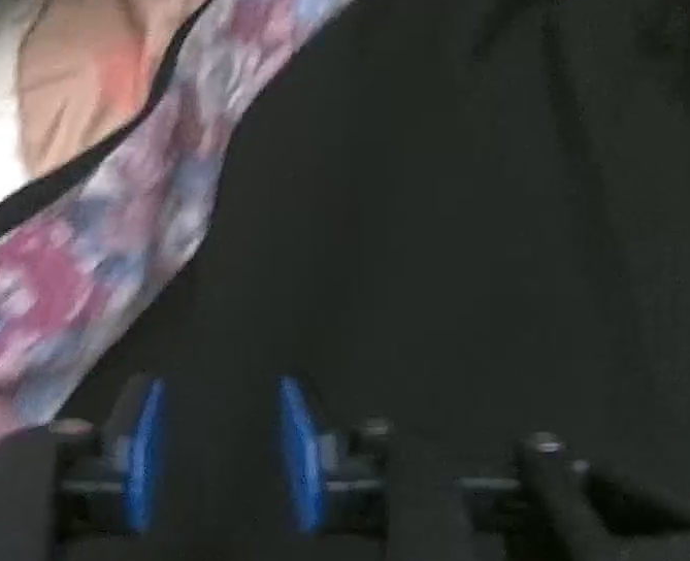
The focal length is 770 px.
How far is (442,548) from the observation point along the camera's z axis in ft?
0.243

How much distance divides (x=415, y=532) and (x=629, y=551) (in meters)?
0.023

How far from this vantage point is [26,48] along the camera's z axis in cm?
28.7

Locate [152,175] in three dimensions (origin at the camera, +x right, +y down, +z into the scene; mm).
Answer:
(-65, -35, 253)

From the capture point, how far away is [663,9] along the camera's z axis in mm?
341

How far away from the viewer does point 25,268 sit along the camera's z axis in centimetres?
22.6

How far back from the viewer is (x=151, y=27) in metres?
0.296

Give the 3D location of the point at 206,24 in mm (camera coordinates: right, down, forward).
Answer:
(-52, -100, 283)

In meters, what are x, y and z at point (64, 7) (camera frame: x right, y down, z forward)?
(-0.118, -0.116, 0.296)

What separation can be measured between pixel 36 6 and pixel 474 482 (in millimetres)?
288

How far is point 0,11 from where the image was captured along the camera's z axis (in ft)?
0.952

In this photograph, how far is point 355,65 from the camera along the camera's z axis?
0.951 ft

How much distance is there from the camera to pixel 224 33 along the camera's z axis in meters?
0.282

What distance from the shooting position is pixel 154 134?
25.7 centimetres
